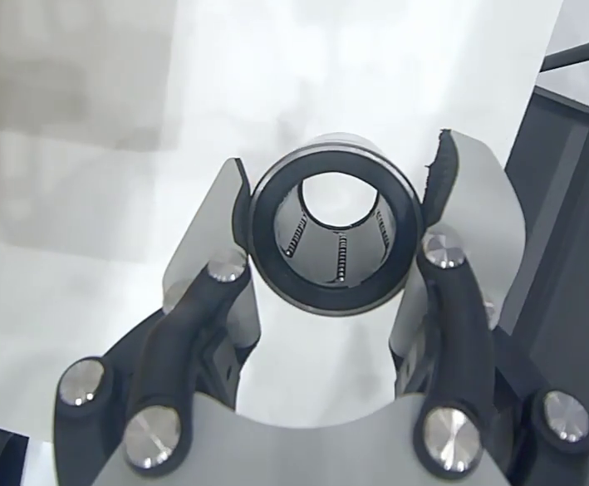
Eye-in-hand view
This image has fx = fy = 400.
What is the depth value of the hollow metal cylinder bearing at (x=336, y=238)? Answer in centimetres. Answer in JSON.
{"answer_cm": 13.0}
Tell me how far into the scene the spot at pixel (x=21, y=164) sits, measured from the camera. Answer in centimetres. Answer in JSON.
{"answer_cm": 24.9}
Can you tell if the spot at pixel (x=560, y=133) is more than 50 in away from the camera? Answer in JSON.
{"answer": false}
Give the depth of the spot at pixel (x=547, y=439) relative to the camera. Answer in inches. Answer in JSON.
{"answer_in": 2.9}
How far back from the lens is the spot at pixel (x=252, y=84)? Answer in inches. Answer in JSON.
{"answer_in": 9.2}
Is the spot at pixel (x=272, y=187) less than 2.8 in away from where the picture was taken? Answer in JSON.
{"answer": false}
